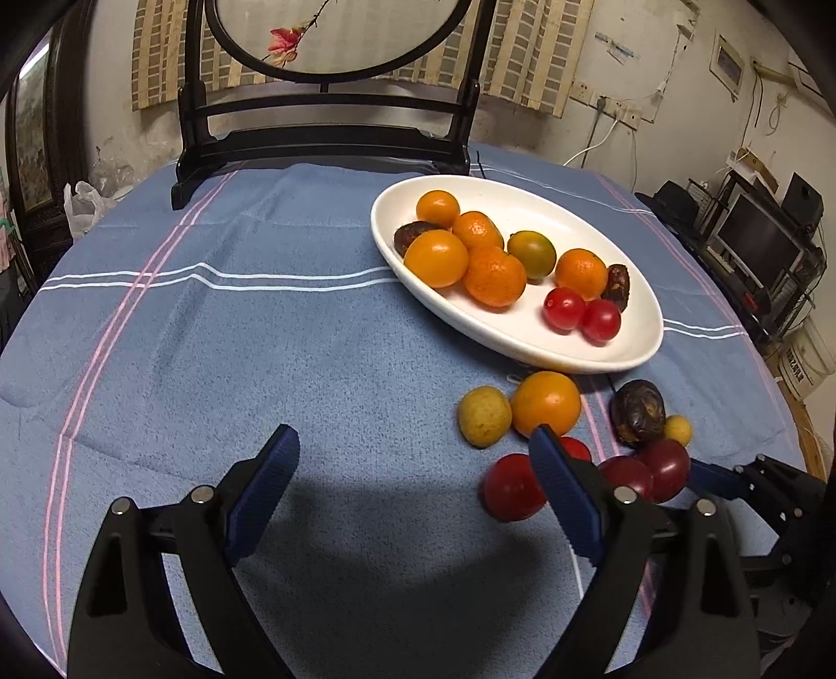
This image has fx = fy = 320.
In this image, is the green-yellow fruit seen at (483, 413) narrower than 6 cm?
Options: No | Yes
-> Yes
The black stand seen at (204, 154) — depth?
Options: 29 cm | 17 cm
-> 29 cm
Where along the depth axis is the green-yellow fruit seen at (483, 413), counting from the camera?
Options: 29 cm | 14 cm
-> 14 cm
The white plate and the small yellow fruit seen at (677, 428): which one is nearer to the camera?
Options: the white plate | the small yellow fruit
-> the small yellow fruit
